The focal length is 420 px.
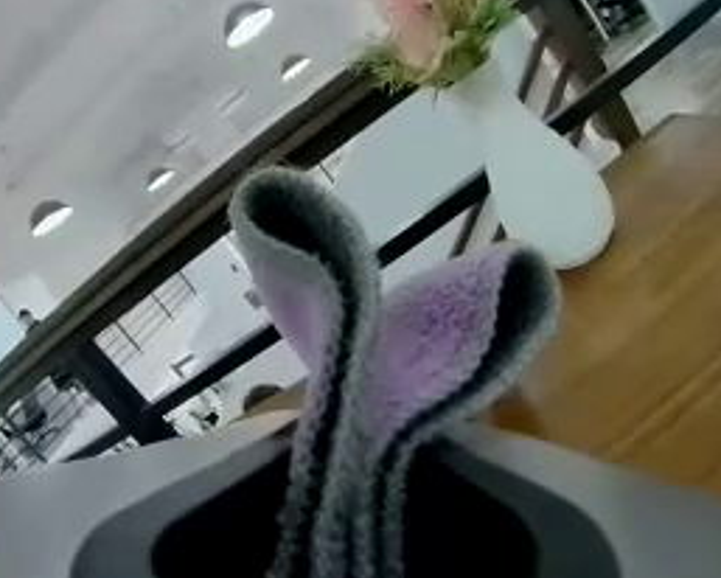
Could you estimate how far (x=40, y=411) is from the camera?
16.650 ft

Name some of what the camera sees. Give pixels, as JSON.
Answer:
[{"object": "folded cloth", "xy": [374, 340]}]

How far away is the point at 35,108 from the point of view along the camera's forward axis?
4.129m

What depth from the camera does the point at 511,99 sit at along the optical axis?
0.345 meters

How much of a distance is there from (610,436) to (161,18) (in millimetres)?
5652

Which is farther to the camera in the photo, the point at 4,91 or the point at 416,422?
the point at 4,91

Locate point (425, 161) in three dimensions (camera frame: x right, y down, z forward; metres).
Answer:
(0.342, -0.664, 2.141)

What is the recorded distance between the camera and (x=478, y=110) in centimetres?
35.1

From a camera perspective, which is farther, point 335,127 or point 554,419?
point 335,127

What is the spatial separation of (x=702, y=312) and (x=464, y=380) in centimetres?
28.2

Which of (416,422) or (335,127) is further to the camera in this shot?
(335,127)

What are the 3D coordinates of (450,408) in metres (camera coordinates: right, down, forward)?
(0.019, 0.025, 0.090)

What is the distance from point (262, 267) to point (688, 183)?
453mm

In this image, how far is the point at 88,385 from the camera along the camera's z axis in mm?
733

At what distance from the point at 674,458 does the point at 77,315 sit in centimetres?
78.2

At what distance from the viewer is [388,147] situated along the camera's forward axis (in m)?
2.162

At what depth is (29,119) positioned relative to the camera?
13.873 ft

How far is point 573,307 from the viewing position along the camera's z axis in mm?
362
